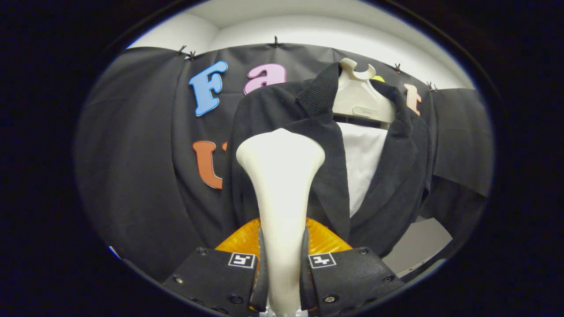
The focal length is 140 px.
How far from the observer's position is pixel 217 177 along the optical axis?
697 millimetres

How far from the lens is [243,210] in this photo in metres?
0.207

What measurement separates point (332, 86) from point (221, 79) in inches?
29.14

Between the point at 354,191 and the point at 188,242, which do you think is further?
the point at 188,242

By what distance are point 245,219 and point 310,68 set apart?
804mm

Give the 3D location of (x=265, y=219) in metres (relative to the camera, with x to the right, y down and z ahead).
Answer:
(-0.018, 0.057, 0.109)

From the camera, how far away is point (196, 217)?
72.7cm

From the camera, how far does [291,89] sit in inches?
7.40

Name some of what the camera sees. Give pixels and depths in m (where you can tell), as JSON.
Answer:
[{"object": "cream hanger", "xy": [359, 99]}, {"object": "black jacket", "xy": [282, 110], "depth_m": 0.184}, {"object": "cream-white garment steamer", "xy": [282, 185], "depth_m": 0.119}]

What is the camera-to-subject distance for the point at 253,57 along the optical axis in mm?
591

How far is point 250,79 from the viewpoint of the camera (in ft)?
2.052

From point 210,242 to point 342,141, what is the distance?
3.837ft

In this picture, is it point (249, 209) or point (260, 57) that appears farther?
point (260, 57)

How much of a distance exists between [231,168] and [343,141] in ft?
0.579

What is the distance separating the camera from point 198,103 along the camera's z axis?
62.8cm

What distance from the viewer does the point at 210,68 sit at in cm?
56.9

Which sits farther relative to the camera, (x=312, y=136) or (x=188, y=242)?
(x=188, y=242)

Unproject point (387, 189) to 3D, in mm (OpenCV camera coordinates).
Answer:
(149, 49, 166)
